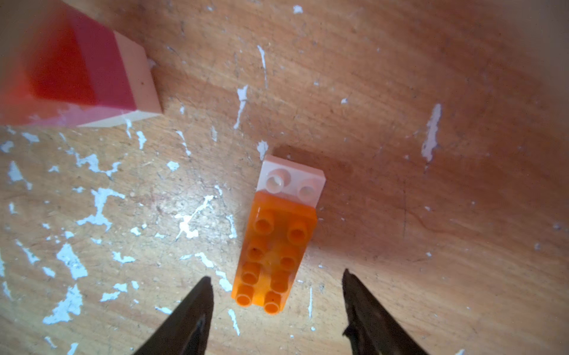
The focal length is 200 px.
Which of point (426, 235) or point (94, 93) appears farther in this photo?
point (426, 235)

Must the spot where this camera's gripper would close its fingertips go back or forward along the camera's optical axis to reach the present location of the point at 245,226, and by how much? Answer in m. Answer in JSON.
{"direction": "forward", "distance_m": 0.023}

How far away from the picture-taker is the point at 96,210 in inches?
4.68

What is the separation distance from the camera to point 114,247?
12.3 centimetres

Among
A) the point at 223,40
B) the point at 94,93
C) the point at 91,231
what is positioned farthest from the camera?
the point at 91,231

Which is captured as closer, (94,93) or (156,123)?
(94,93)

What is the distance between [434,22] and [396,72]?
2.7cm

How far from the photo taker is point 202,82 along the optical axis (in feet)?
0.344

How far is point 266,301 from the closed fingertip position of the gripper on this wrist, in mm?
15

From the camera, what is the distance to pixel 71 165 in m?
0.114

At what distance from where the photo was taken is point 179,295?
128mm

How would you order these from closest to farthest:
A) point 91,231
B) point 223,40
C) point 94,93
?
1. point 94,93
2. point 223,40
3. point 91,231

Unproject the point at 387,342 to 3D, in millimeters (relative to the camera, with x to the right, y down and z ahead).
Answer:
(33, 48, 61)

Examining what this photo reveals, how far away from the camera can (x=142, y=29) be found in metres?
0.101

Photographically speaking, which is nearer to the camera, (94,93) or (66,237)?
(94,93)

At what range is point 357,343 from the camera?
83 millimetres

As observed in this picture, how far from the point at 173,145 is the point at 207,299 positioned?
75mm

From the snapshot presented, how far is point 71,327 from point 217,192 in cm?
13.7

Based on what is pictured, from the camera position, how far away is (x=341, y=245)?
11.9cm

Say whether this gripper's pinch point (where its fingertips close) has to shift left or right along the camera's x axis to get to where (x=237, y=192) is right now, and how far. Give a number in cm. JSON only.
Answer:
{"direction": "left", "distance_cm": 2.4}

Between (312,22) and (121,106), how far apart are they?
9.5 cm

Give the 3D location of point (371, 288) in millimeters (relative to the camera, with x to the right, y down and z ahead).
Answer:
(58, 67, 124)

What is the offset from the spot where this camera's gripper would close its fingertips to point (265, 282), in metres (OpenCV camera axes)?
(-0.007, 0.001, 0.005)

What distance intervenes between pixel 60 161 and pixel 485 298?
10.46 inches

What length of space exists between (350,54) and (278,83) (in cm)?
3.9

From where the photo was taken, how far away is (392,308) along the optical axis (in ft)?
0.413

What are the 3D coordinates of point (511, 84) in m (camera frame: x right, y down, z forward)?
(0.120, -0.042, 0.102)
